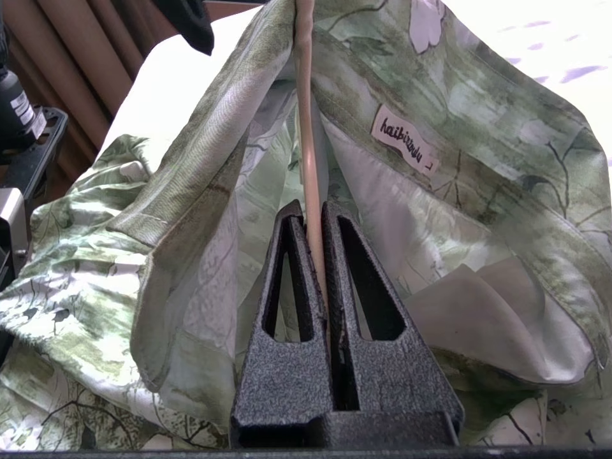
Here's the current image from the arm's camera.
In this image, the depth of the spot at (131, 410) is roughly 24.8 centimetres.
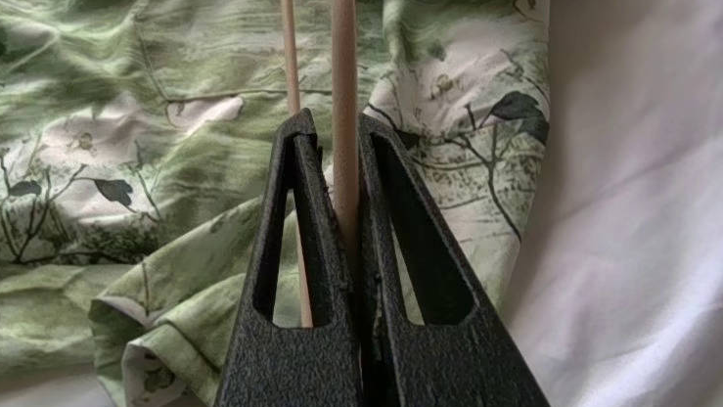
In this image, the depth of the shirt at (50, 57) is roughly 32.1 centimetres.
